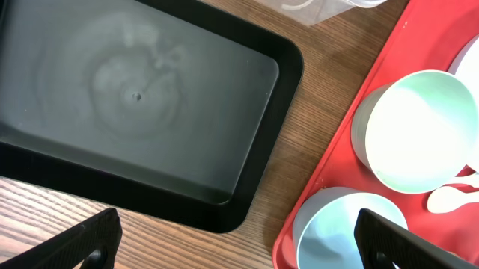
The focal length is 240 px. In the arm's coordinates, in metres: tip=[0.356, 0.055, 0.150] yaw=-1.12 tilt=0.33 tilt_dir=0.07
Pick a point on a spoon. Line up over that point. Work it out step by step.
Spoon: at (447, 198)
Where the gripper would land: (219, 144)
Offset right in the picture ≈ 0.276 m
Offset up in the picture ≈ -0.071 m
Picture right, in the arm's axes = (cos(yaw), sin(yaw)) = (cos(-1.12), sin(-1.12)) = (0.436, -0.900)
Picture up, in the arm's axes = (-sin(yaw), cos(yaw)) = (0.900, 0.436)
Move = offset right × picture right + offset up × picture up = 0.276 × (0.436, -0.900) + (-0.071) × (0.900, 0.436) = (0.056, -0.279) m
Goal = tip + move = (0.356, 0.055) + (0.056, -0.279) = (0.412, -0.224) m
Length of the move = √(0.056² + (-0.279)²) = 0.285 m
Already lined up (within 0.02 m)? 0.285 ≥ 0.02, so no
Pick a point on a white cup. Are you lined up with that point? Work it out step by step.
White cup: at (415, 130)
Where the gripper would land: (219, 144)
Offset right in the picture ≈ 0.221 m
Offset up in the picture ≈ 0.013 m
Picture right, in the arm's axes = (cos(yaw), sin(yaw)) = (cos(-1.12), sin(-1.12)) = (0.436, -0.900)
Picture up, in the arm's axes = (-sin(yaw), cos(yaw)) = (0.900, 0.436)
Move = offset right × picture right + offset up × picture up = 0.221 × (0.436, -0.900) + 0.013 × (0.900, 0.436) = (0.108, -0.193) m
Goal = tip + move = (0.356, 0.055) + (0.108, -0.193) = (0.464, -0.138) m
Length of the move = √(0.108² + (-0.193)²) = 0.221 m
Lined up (within 0.02 m)? 0.221 ≥ 0.02, so no
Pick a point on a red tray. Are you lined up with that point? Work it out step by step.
Red tray: at (436, 28)
Where the gripper would land: (219, 144)
Offset right in the picture ≈ 0.235 m
Offset up in the picture ≈ 0.124 m
Picture right, in the arm's axes = (cos(yaw), sin(yaw)) = (cos(-1.12), sin(-1.12)) = (0.436, -0.900)
Picture up, in the arm's axes = (-sin(yaw), cos(yaw)) = (0.900, 0.436)
Move = offset right × picture right + offset up × picture up = 0.235 × (0.436, -0.900) + 0.124 × (0.900, 0.436) = (0.214, -0.157) m
Goal = tip + move = (0.356, 0.055) + (0.214, -0.157) = (0.570, -0.102) m
Length of the move = √(0.214² + (-0.157)²) = 0.265 m
Lined up (within 0.02 m)? 0.265 ≥ 0.02, so no
